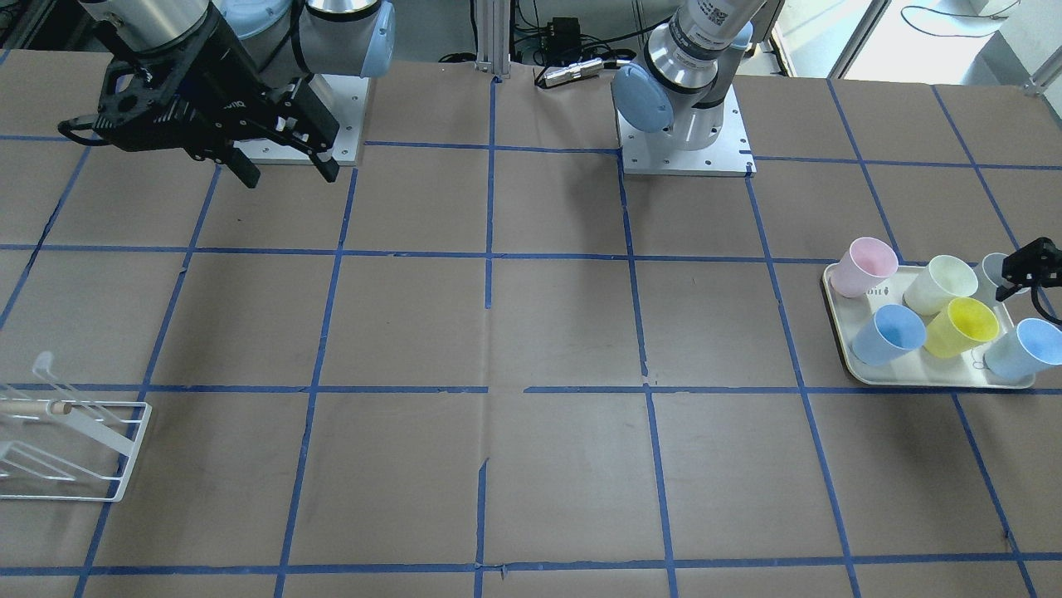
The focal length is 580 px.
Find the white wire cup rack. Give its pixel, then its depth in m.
(57, 443), 0.781 m
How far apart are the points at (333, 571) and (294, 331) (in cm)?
35.4
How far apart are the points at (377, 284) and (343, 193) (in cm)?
20.6
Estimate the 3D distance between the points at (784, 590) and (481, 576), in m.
0.39
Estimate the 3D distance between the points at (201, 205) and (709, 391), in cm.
89.7
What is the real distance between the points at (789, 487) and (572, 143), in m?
0.69
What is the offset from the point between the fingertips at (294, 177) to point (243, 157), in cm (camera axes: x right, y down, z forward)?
-4.6, -1.8, -0.9
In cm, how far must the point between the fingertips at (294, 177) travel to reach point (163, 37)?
17.9
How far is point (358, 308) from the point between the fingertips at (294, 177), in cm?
35.8
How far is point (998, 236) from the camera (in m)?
1.04
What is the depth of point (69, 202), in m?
0.99
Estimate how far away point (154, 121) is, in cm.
40.4
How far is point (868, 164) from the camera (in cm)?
111.6
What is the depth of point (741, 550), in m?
0.76
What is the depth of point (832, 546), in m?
0.77
